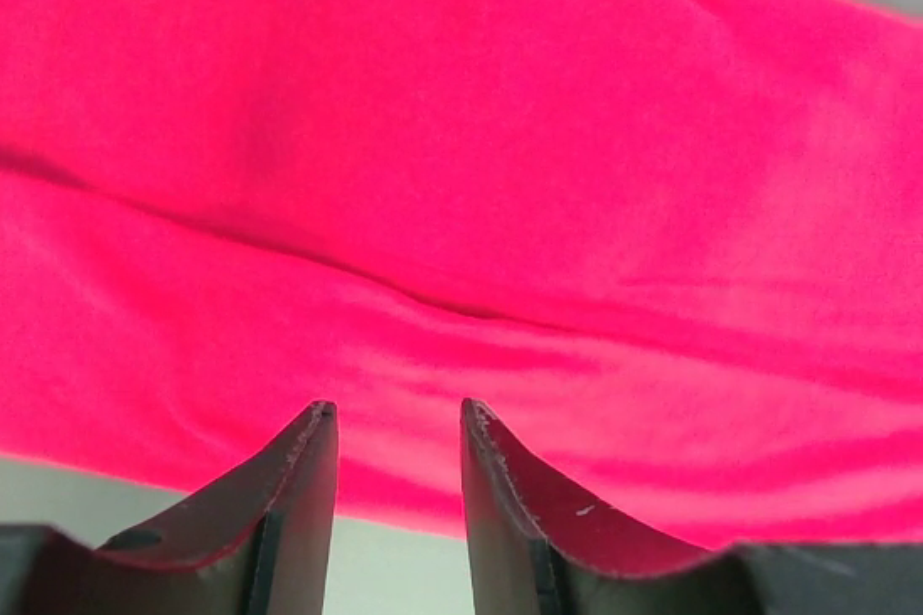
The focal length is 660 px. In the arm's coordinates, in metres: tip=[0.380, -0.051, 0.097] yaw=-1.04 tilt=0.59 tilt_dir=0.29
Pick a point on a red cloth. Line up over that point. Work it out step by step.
Red cloth: pixel (561, 177)
Where the gripper would land: (362, 319)
Error right in the image ≈ 0.065 m
Error up in the image ≈ 0.046 m
Image right, in the arm's axes = (cos(yaw), sin(yaw)) = (cos(-1.04), sin(-1.04)) = (0.506, -0.862)
Image up, in the arm's axes = (-sin(yaw), cos(yaw)) = (0.862, 0.506)
Move = error right * image right + error up * image up = 0.065 * (0.506, -0.862) + 0.046 * (0.862, 0.506) = (0.073, -0.033) m
New position = tip + move = (0.380, -0.051) + (0.073, -0.033) = (0.453, -0.084) m
Length of the move = sqrt(0.073^2 + (-0.033)^2) = 0.080 m
Already lined up (within 0.02 m)? 0.080 >= 0.02, so no
